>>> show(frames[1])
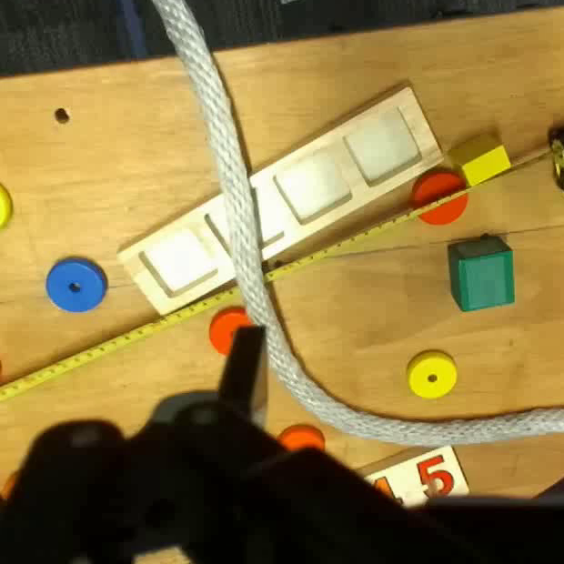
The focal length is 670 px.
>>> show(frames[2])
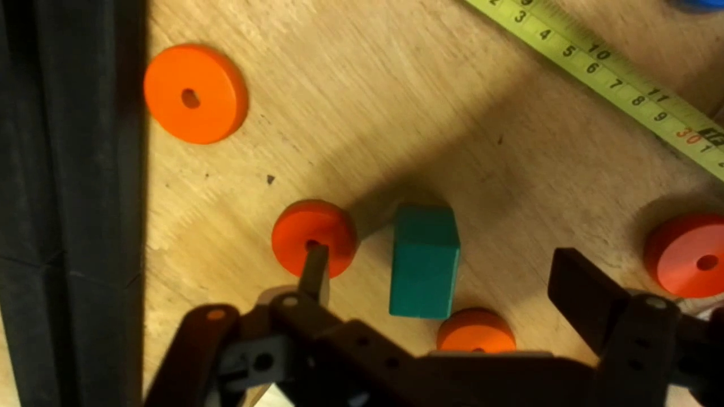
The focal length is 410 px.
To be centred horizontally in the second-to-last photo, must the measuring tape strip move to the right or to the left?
Right
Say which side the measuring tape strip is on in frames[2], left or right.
Right
